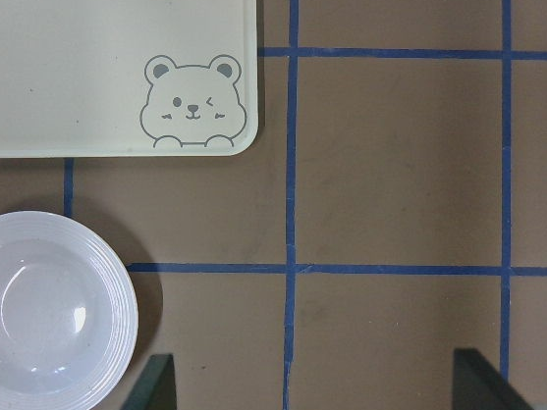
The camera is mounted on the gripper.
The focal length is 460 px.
Prompt: dist the point at x=451, y=210 to the point at x=450, y=401?
Options: 0.213 m | 0.379 m
Response: 0.213 m

Prompt: Range to the point at x=454, y=214?
Options: 0.506 m | 0.924 m
Response: 0.506 m

Prompt: What's the depth to the point at x=450, y=401?
Options: 0.510 m | 0.263 m
Response: 0.510 m

